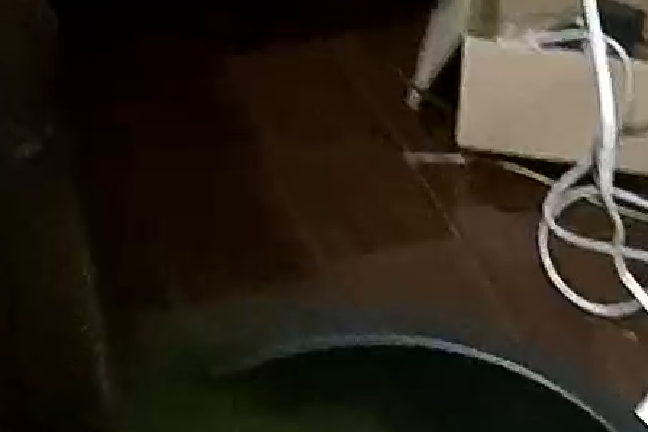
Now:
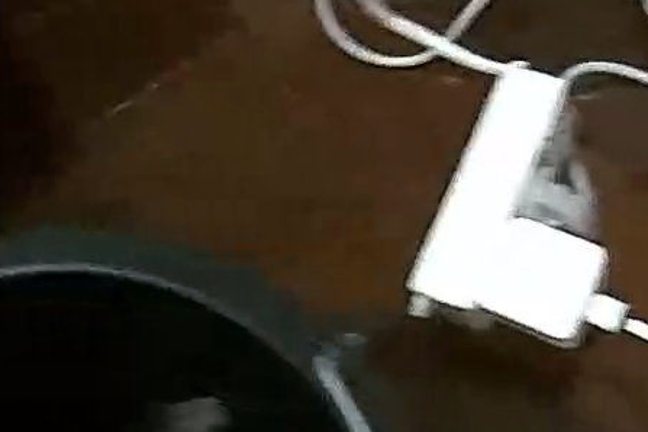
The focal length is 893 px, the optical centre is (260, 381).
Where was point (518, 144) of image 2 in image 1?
out of view
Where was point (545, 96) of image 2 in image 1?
out of view
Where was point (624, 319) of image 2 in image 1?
out of view
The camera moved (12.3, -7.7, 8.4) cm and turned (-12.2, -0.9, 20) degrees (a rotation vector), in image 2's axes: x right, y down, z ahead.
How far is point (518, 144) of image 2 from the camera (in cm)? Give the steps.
Same point in image 1: out of view, so can't triangulate
Depth ≈ 41.1 cm
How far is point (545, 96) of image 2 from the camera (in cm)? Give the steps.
Same point in image 1: out of view, so can't triangulate
Depth ≈ 41.0 cm
